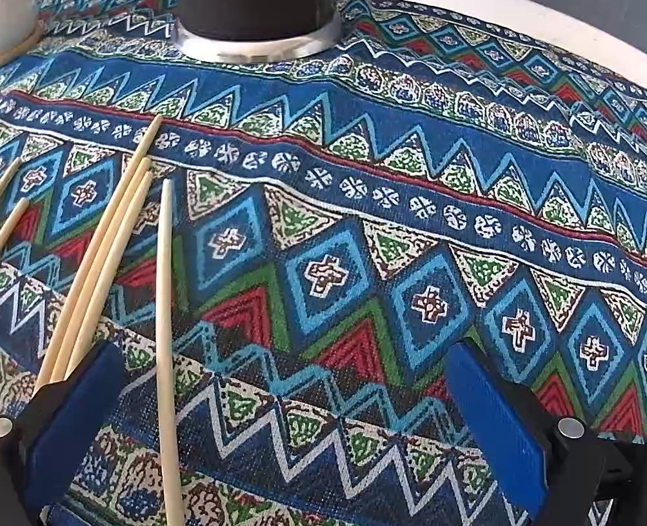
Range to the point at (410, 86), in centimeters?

19.8 centimeters

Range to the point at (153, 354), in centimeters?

11.4 centimeters

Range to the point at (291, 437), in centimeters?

10.5 centimeters

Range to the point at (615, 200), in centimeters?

16.8 centimeters

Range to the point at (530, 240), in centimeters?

14.9 centimeters

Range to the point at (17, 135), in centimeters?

16.6 centimeters

